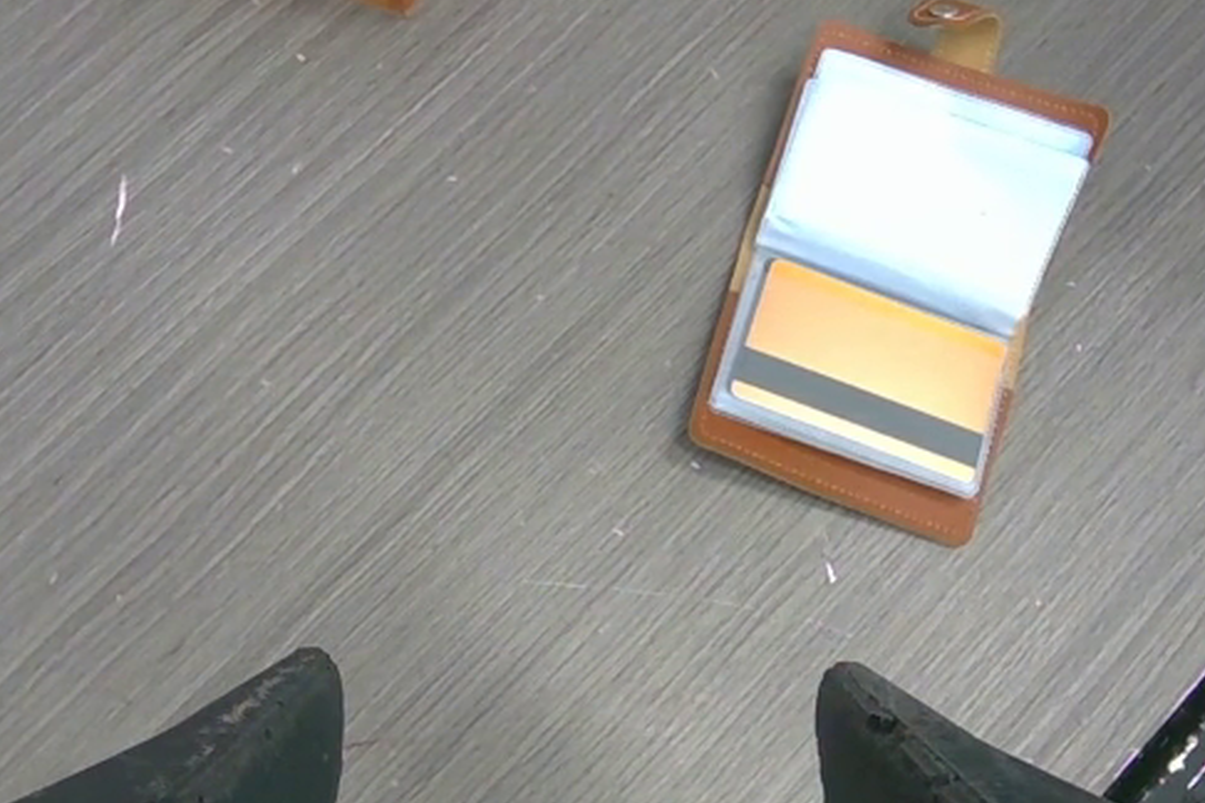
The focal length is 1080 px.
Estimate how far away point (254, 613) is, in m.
0.345
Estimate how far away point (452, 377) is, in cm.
36.1
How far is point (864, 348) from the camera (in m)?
0.355
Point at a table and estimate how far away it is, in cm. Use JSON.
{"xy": [38, 313], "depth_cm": 35.6}
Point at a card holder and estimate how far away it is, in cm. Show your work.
Location: (893, 276)
Endpoints: (819, 496), (980, 14)
Size in pixels = sqrt((980 - 819)^2 + (496 - 14)^2) = 508 px
Real size ≈ 17.3 cm
Depth = focal length * real size / size in pixels = 1080 * 17.3 / 508 = 36.8 cm
